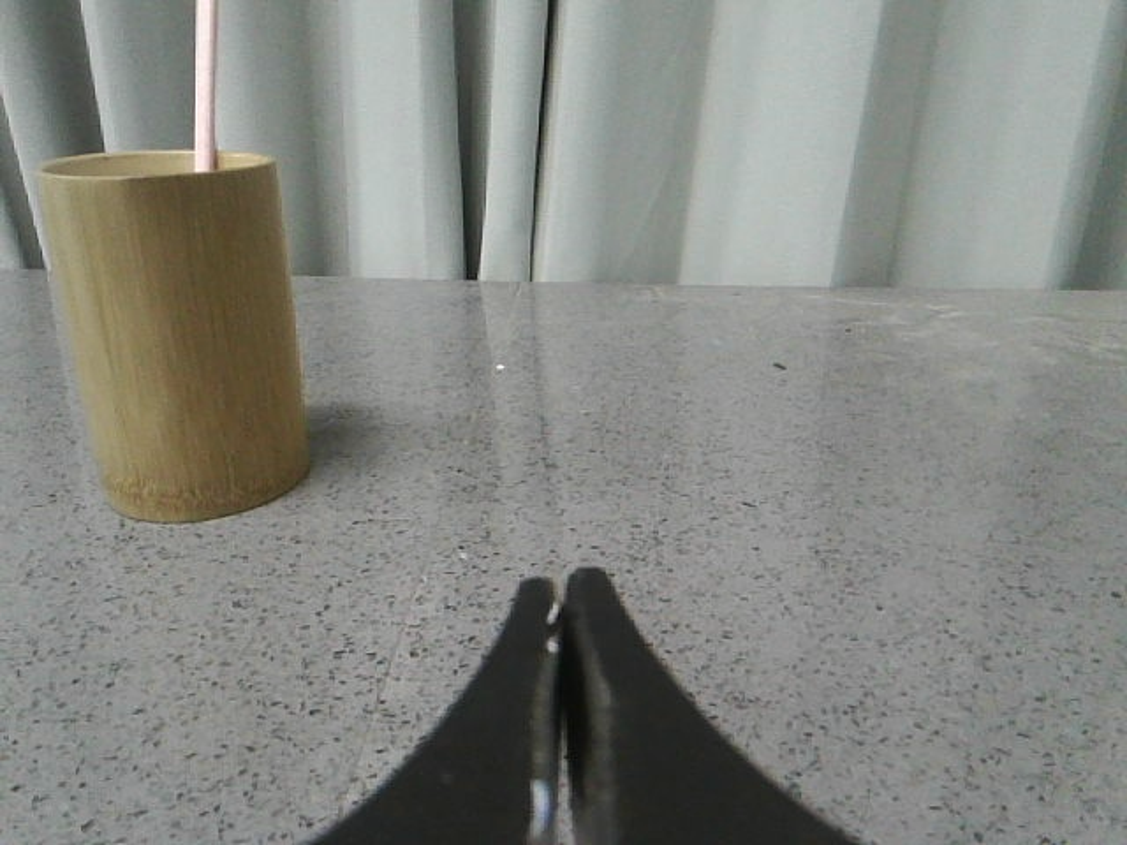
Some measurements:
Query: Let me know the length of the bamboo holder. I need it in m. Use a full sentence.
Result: End to end, the bamboo holder spans about 0.147 metres.
